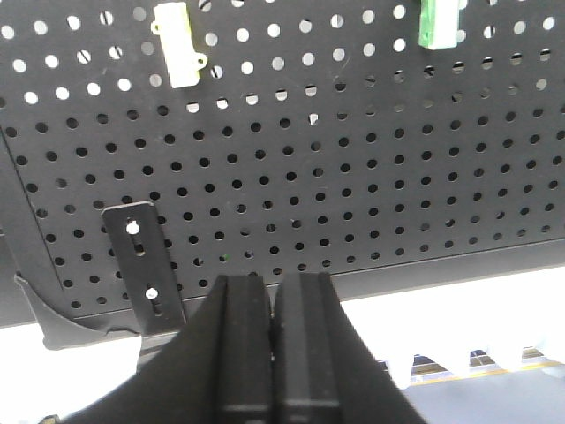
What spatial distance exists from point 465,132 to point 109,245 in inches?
8.46

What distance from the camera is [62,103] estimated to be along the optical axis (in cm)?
22.3

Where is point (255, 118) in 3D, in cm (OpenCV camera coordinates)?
(-0.9, -4.0, 23.4)

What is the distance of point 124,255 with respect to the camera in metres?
0.258

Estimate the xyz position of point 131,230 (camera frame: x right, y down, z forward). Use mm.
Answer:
(-81, 22, 252)

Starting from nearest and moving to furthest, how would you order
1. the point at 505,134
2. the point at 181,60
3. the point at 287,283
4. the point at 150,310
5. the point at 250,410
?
the point at 250,410 → the point at 287,283 → the point at 181,60 → the point at 505,134 → the point at 150,310

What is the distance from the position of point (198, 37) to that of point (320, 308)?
16.5 cm

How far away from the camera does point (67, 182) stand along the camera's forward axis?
0.241 metres

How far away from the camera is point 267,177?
0.814 feet

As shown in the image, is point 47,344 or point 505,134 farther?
point 47,344

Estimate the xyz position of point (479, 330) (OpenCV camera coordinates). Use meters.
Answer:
(0.131, 0.087, 0.276)

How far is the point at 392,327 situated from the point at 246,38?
0.195 metres

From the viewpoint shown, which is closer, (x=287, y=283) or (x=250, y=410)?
(x=250, y=410)

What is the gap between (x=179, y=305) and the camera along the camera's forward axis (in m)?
0.275

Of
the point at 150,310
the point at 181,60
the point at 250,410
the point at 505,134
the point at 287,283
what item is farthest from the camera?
the point at 150,310

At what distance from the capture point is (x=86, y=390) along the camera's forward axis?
0.885ft

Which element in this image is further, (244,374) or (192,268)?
(192,268)

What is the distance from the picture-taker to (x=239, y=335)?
8.6cm

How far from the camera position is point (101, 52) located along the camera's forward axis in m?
0.215

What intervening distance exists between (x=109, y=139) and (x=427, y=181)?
18.2 cm

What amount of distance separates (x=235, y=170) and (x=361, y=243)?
0.303 feet

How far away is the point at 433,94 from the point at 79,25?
0.601ft

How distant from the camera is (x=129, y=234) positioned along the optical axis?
0.253 m
